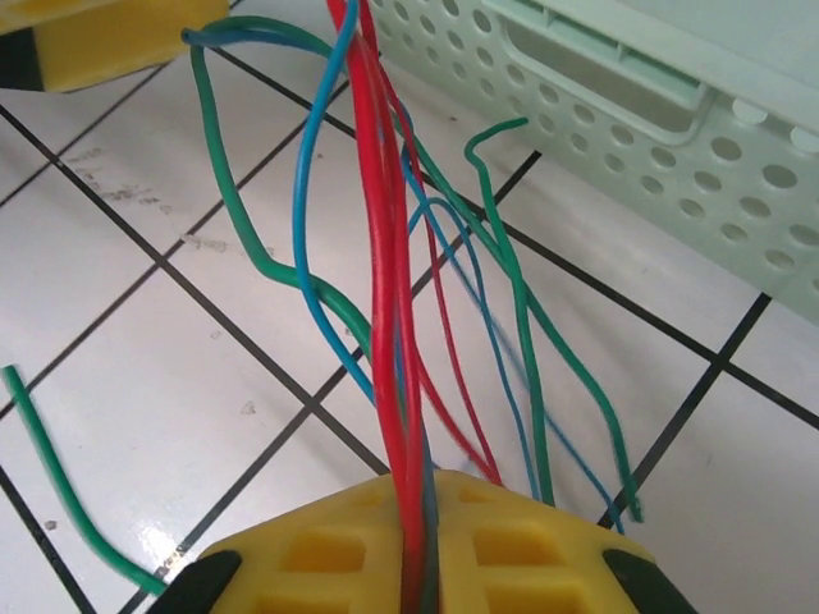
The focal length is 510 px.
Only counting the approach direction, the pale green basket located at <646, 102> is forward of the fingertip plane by 85 mm.
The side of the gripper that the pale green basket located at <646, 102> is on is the right.
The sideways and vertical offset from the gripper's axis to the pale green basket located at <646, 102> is 64 mm to the right and 62 mm up.
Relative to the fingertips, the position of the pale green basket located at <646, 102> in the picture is higher.
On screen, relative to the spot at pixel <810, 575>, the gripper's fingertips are higher.
